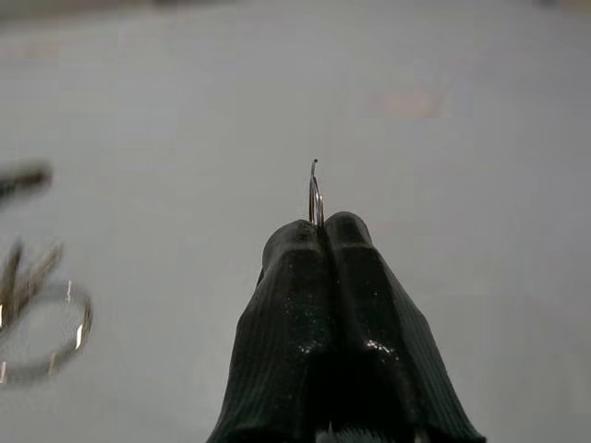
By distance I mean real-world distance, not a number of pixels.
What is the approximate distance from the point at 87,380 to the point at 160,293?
41mm

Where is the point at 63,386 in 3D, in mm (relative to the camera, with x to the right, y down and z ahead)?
(-85, 62, 138)

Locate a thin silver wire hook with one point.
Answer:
(315,193)

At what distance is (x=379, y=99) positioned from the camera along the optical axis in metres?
0.286

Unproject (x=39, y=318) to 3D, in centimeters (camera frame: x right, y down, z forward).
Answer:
(-10.8, 4.3, 15.8)

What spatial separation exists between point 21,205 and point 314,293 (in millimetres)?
213

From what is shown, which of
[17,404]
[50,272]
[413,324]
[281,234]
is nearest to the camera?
[413,324]

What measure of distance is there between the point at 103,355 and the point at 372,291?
0.127 meters

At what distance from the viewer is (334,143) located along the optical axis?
0.244m

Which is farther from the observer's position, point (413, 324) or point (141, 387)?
point (141, 387)

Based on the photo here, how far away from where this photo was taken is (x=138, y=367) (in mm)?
141

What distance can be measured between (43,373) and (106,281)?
0.042 m

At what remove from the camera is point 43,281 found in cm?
17.1

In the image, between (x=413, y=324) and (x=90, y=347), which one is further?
(x=90, y=347)

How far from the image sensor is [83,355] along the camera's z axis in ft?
0.478

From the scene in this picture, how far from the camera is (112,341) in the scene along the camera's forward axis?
0.150m

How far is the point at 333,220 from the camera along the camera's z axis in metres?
0.094

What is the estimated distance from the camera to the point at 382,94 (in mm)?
292
